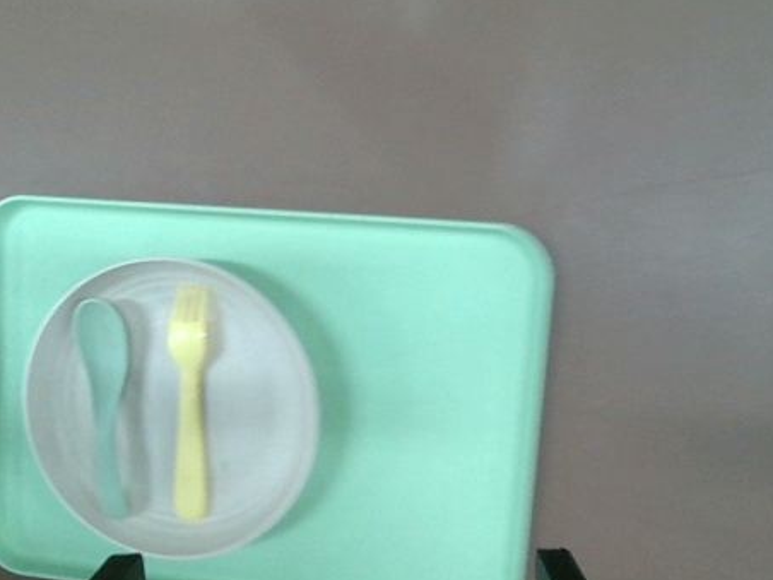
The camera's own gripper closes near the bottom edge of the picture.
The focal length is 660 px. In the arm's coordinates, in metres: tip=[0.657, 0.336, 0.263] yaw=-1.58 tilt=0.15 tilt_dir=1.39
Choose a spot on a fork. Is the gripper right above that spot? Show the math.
Fork: at (188, 305)
Where the gripper would land: (425, 376)
Error right in the image ≈ -0.153 m
Error up in the image ≈ 0.047 m
Image right, in the arm's axes = (cos(yaw), sin(yaw)) = (cos(-1.58), sin(-1.58)) = (-0.009, -1.000)
Image up, in the arm's axes = (-sin(yaw), cos(yaw)) = (1.000, -0.009)
Move = error right × image right + error up × image up = -0.153 × (-0.009, -1.000) + 0.047 × (1.000, -0.009) = (0.048, 0.153) m
Goal = tip + move = (0.657, 0.336) + (0.048, 0.153) = (0.705, 0.489) m
Distance to move = √(0.048² + 0.153²) = 0.160 m
Lined up (within 0.02 m)? 0.160 ≥ 0.02, so no
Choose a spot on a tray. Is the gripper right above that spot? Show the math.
Tray: at (418, 317)
Where the gripper would land: (425, 376)
Error right in the image ≈ -0.004 m
Error up in the image ≈ 0.038 m
Image right, in the arm's axes = (cos(yaw), sin(yaw)) = (cos(-1.58), sin(-1.58)) = (-0.009, -1.000)
Image up, in the arm's axes = (-sin(yaw), cos(yaw)) = (1.000, -0.009)
Move = error right × image right + error up × image up = -0.004 × (-0.009, -1.000) + 0.038 × (1.000, -0.009) = (0.038, 0.004) m
Goal = tip + move = (0.657, 0.336) + (0.038, 0.004) = (0.695, 0.340) m
Distance to move = √(0.038² + 0.004²) = 0.038 m
Lined up (within 0.02 m)? 0.038 ≥ 0.02, so no
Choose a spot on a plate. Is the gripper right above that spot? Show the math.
Plate: at (257, 382)
Where the gripper would land: (425, 376)
Error right in the image ≈ -0.111 m
Error up in the image ≈ -0.005 m
Image right, in the arm's axes = (cos(yaw), sin(yaw)) = (cos(-1.58), sin(-1.58)) = (-0.009, -1.000)
Image up, in the arm's axes = (-sin(yaw), cos(yaw)) = (1.000, -0.009)
Move = error right × image right + error up × image up = -0.111 × (-0.009, -1.000) + (-0.005) × (1.000, -0.009) = (-0.004, 0.111) m
Goal = tip + move = (0.657, 0.336) + (-0.004, 0.111) = (0.653, 0.447) m
Distance to move = √((-0.004)² + 0.111²) = 0.111 m
Lined up (within 0.02 m)? 0.111 ≥ 0.02, so no
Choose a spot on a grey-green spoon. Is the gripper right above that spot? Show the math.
Grey-green spoon: at (98, 325)
Where the gripper would land: (425, 376)
Error right in the image ≈ -0.218 m
Error up in the image ≈ 0.033 m
Image right, in the arm's axes = (cos(yaw), sin(yaw)) = (cos(-1.58), sin(-1.58)) = (-0.009, -1.000)
Image up, in the arm's axes = (-sin(yaw), cos(yaw)) = (1.000, -0.009)
Move = error right × image right + error up × image up = -0.218 × (-0.009, -1.000) + 0.033 × (1.000, -0.009) = (0.035, 0.218) m
Goal = tip + move = (0.657, 0.336) + (0.035, 0.218) = (0.692, 0.554) m
Distance to move = √(0.035² + 0.218²) = 0.221 m
Lined up (within 0.02 m)? 0.221 ≥ 0.02, so no
